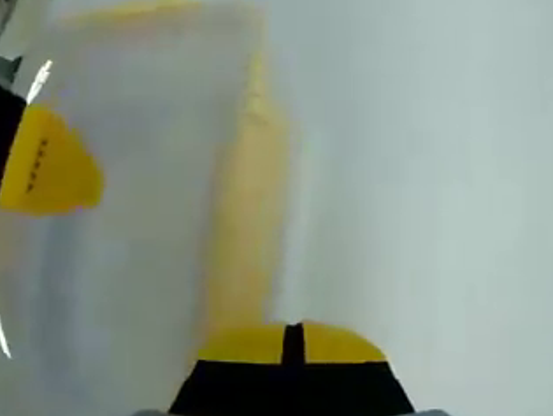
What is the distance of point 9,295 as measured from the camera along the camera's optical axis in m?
0.221

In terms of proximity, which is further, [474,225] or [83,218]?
[83,218]

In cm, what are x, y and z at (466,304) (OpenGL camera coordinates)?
(8.6, -4.7, -15.1)

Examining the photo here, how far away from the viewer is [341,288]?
16.8 centimetres

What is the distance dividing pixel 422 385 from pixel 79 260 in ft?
0.667

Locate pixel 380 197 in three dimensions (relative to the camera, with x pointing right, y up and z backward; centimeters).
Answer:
(4.9, 0.4, -17.1)

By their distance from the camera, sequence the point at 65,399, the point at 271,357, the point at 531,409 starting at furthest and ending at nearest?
the point at 65,399
the point at 531,409
the point at 271,357

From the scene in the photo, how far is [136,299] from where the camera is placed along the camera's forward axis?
0.192 metres

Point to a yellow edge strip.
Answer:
(241, 227)

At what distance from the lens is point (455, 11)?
0.578 feet

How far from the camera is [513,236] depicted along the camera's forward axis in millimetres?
150

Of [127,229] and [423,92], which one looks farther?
[127,229]

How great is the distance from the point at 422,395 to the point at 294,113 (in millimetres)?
156

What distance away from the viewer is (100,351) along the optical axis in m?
0.192

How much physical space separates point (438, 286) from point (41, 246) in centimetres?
24.4

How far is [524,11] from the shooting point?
0.539 feet

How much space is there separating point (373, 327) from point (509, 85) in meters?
0.143

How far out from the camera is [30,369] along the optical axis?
0.205 metres
